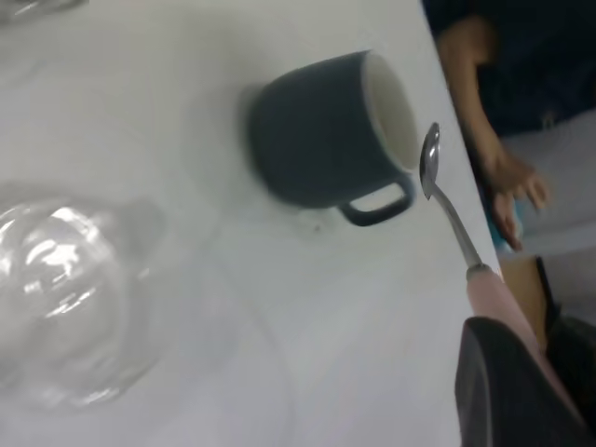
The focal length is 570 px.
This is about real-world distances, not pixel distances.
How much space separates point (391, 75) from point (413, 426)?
0.300 meters

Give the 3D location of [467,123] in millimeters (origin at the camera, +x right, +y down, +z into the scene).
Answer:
(322, -212, 1134)

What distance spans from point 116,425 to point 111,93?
15.5 centimetres

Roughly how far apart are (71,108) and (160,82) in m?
0.066

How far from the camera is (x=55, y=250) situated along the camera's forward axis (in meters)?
0.234

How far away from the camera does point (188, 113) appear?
32.7cm

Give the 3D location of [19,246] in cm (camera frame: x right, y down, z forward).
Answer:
(-11.0, 0.6, 22.2)

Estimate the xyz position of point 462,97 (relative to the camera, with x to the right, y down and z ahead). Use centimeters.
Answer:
(30.6, -25.9, 111.3)

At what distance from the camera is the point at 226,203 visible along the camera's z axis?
337 mm

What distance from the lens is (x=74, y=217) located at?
0.246m

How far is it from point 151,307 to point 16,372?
2.77 inches

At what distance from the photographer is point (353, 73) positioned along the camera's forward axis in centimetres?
33.3

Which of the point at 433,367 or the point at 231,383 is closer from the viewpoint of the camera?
the point at 231,383

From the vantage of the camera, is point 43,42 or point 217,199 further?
point 217,199

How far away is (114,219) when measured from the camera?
262mm

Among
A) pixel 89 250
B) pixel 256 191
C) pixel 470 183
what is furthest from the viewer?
pixel 470 183

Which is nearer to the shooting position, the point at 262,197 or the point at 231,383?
the point at 231,383

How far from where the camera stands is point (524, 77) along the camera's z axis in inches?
44.45

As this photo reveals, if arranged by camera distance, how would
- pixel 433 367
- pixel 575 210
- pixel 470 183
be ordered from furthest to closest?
pixel 575 210 → pixel 470 183 → pixel 433 367

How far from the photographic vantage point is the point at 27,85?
242 millimetres

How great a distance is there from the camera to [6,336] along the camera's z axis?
0.209 metres

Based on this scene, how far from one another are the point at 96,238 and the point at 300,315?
163mm
